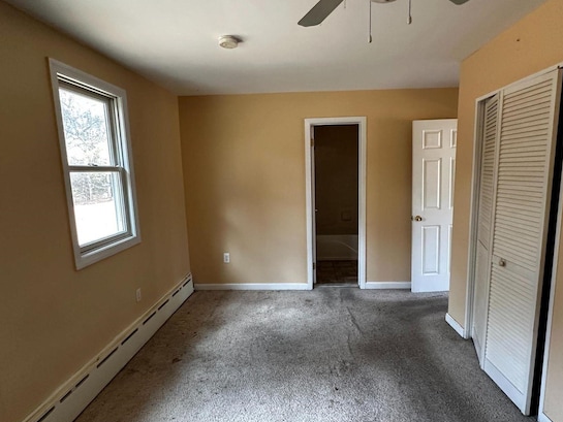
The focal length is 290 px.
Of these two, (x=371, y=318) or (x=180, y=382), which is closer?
(x=180, y=382)

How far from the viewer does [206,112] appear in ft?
11.3

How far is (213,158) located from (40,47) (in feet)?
6.18

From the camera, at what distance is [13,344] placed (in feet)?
4.92

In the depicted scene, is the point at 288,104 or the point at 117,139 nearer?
the point at 117,139

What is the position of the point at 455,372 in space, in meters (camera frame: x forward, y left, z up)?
(1.97, -1.21, -1.13)

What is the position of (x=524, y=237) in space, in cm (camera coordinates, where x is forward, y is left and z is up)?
(159, -138, -15)

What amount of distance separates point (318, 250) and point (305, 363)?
2881 millimetres

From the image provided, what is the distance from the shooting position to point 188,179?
356 cm

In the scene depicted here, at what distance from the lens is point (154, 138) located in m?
2.92

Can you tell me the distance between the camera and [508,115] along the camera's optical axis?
5.58 ft

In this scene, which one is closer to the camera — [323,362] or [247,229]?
[323,362]

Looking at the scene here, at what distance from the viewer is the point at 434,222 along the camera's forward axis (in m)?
3.20

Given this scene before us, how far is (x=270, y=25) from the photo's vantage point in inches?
69.0

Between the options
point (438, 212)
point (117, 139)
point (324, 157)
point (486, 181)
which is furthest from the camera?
point (324, 157)

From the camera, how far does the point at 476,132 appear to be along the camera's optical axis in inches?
84.0

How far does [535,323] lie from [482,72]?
5.53 ft

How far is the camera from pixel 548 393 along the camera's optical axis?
1464 millimetres

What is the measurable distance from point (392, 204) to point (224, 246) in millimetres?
2061

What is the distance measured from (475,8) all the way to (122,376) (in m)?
3.22

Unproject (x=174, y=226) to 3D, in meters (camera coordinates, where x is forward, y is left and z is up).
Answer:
(3.29, 1.17, -0.17)

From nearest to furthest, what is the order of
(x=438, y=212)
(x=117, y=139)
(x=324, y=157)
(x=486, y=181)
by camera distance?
(x=486, y=181) → (x=117, y=139) → (x=438, y=212) → (x=324, y=157)

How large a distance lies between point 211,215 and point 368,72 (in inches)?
90.6
